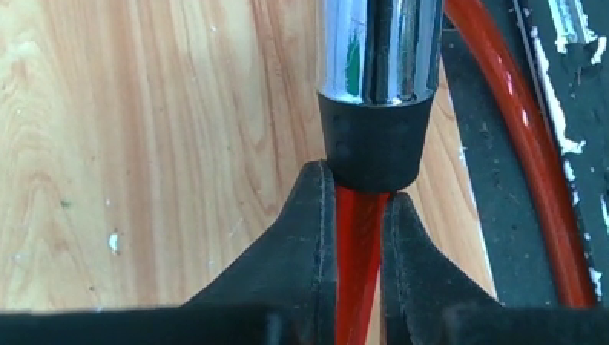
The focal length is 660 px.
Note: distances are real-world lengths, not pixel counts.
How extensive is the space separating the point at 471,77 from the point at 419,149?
0.395 ft

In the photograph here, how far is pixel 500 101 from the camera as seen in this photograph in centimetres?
23.5

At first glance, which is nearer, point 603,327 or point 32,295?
point 603,327

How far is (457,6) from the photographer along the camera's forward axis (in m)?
0.237

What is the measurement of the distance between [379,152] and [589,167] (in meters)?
0.129

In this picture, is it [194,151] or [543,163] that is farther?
[194,151]

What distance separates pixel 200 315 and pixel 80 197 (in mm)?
246

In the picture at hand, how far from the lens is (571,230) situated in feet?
0.742

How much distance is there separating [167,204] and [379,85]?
158mm

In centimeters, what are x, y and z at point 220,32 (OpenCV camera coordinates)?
(-3.3, -5.6, 26.4)

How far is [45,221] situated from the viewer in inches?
10.70

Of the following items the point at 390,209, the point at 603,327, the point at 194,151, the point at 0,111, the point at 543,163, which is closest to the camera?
the point at 603,327

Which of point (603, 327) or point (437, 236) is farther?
point (437, 236)

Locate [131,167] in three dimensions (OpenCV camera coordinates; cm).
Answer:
(-6.6, -0.2, 26.6)

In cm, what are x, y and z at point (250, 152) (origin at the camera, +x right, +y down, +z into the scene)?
(-2.0, -0.8, 25.5)

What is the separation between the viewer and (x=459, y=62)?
0.242 metres

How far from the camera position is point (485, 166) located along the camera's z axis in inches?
9.29

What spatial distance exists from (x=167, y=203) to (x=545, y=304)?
0.143 metres

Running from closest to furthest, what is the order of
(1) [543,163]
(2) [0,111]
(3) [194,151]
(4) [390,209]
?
(4) [390,209], (1) [543,163], (3) [194,151], (2) [0,111]

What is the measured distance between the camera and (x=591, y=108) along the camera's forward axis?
0.226 metres

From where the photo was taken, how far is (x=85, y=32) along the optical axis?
27.9cm

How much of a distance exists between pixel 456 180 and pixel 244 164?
0.260 ft

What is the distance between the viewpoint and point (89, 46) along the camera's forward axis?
0.911 ft
